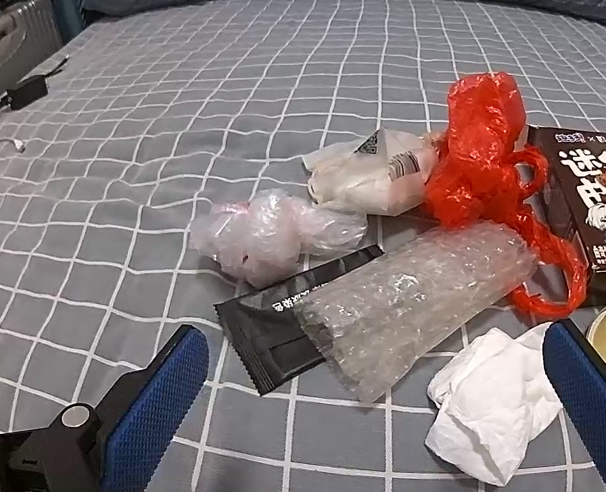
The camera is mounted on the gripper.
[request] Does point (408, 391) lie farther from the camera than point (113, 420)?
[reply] Yes
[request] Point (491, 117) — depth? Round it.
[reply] ~24 centimeters
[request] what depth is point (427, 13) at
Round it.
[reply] ~68 centimeters
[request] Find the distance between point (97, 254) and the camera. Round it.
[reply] ~30 centimeters
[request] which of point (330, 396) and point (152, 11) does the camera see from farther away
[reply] Point (152, 11)
